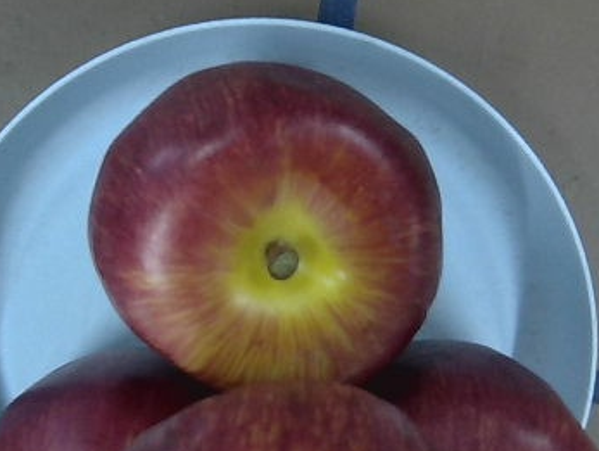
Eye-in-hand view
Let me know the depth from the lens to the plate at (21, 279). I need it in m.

0.219 m

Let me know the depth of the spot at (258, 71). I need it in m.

0.174 m

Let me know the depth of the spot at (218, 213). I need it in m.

0.156 m

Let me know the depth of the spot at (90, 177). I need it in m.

0.214 m

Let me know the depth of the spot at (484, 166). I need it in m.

0.222 m

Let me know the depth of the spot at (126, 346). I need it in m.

0.220 m

